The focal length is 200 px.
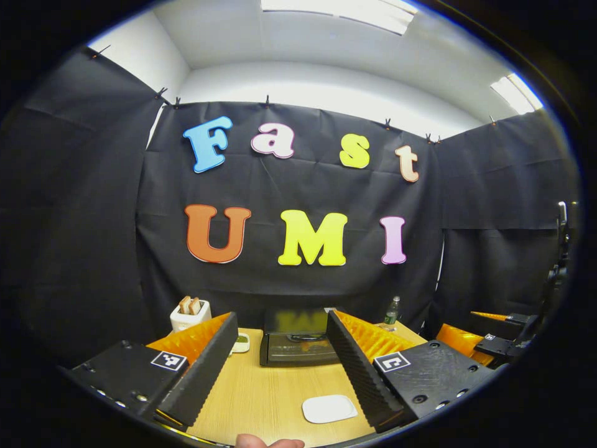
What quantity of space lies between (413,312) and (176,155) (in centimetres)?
175.2

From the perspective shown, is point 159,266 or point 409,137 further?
point 409,137

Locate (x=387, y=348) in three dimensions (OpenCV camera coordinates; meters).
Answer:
(0.046, 0.070, 0.074)

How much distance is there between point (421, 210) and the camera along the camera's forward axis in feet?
3.54

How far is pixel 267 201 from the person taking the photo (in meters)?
0.96

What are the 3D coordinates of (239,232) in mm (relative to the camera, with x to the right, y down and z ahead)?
(-279, 45, 914)

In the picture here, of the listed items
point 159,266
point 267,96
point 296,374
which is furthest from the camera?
point 267,96

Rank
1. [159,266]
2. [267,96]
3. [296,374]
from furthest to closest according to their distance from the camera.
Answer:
[267,96]
[159,266]
[296,374]

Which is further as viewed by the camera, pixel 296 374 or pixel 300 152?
pixel 300 152

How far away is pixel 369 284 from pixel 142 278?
1201 mm

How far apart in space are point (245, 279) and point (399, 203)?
38.20 inches

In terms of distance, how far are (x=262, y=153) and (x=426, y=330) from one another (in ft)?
5.33

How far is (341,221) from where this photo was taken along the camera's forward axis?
101.7 cm

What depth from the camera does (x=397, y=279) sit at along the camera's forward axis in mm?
1035

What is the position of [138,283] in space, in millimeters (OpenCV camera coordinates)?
(-765, 325, 689)

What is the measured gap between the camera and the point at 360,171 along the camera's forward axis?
103.7 cm

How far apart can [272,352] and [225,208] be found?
733 mm

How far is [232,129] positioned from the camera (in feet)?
3.09

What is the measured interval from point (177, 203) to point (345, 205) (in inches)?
33.48

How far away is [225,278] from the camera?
0.87 metres

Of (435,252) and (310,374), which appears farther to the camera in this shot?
(435,252)

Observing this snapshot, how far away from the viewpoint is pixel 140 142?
2.226 feet

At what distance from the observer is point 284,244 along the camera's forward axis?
0.96 m
